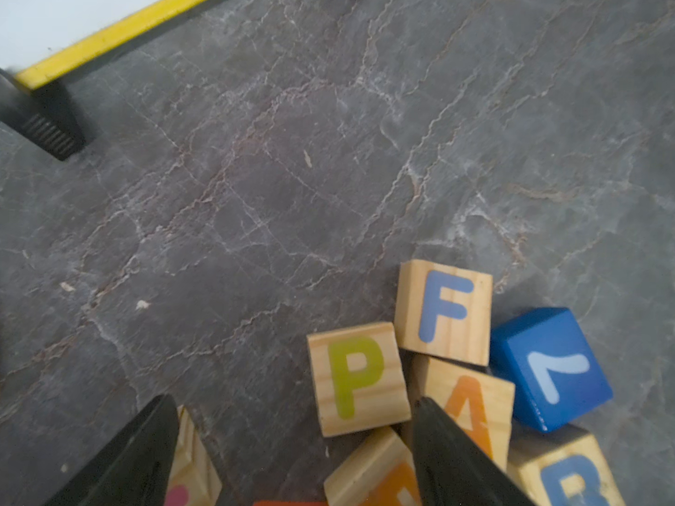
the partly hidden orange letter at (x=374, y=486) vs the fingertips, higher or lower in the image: lower
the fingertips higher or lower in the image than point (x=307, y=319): lower
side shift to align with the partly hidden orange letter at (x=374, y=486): right 1 in
